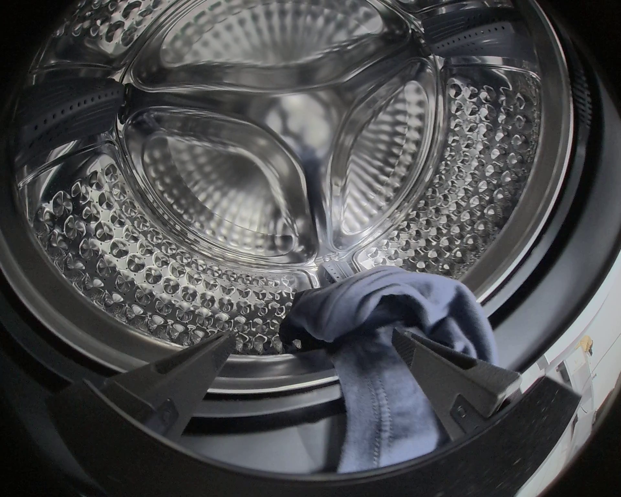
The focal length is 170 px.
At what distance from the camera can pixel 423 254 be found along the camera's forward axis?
10.43 inches

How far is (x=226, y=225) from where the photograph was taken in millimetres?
245

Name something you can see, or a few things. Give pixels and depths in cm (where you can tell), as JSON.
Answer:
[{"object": "steel drum", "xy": [226, 174], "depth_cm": 20.7}, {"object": "garment", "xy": [388, 324]}]

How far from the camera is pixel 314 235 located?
287 millimetres

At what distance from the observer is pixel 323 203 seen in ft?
0.81

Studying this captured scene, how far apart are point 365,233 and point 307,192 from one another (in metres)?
0.16

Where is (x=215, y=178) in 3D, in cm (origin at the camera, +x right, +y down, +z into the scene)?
(-13.2, -9.8, 20.6)

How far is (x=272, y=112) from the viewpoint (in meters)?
0.16

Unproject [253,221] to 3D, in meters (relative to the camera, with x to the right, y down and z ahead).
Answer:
(-0.089, -0.042, 0.255)

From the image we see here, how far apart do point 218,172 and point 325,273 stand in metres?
0.22

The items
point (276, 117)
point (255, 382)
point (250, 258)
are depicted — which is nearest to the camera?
point (255, 382)

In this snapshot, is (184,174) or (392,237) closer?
(184,174)

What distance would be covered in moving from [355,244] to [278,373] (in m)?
0.28

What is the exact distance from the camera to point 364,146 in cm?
21.6

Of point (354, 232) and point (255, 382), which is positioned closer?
point (255, 382)

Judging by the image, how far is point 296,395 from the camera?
8.9cm

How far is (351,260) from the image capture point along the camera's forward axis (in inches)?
12.67

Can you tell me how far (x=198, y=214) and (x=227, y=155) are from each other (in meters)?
0.10
